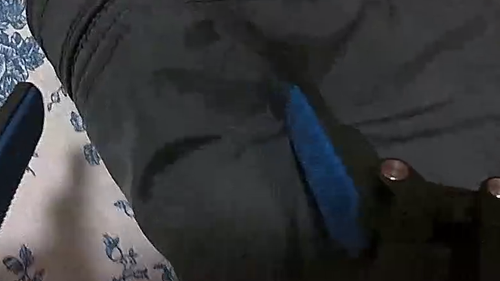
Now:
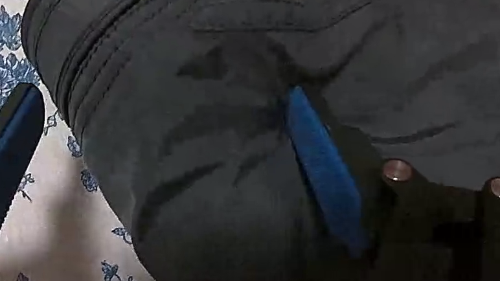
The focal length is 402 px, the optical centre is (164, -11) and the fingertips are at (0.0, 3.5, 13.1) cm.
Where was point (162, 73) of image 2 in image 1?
[159, 47]
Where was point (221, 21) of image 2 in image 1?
out of view
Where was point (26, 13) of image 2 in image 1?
out of view
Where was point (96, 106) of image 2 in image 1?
[95, 79]
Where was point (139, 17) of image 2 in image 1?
out of view
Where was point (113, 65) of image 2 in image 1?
[111, 37]
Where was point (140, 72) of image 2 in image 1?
[137, 46]
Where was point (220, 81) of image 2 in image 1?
[216, 55]
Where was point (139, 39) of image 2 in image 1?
[137, 12]
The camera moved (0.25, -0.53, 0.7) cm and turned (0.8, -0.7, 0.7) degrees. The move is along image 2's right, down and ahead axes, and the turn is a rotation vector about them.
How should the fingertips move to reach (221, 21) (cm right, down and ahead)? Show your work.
In image 1: out of view, so can't triangulate
Depth by eye ≈ 15.4 cm
Right of the camera = (x - centre x) * depth / focal length = (221 - 164) * 15.4 / 402 = 2.2 cm
Down from the camera = (y - centre y) * depth / focal length = (21 - (-11)) * 15.4 / 402 = 1.2 cm
From the fingertips = (right, down, depth) - fingertips = (2.2, 1.2, 15.4) - (0.0, 3.5, 13.1) = (2.2, -2.3, 2.3) cm
Between the fingers? no
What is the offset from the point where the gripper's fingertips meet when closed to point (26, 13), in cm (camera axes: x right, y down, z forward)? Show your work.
In image 1: out of view, so can't triangulate
Depth by eye ≈ 16.9 cm
Right of the camera ≈ -6.0 cm
Down from the camera ≈ 1.0 cm
From the fingertips = (right, down, depth) - fingertips = (-6.0, 1.0, 16.9) - (0.0, 3.5, 13.1) = (-6.0, -2.5, 3.8) cm
Between the fingers? no
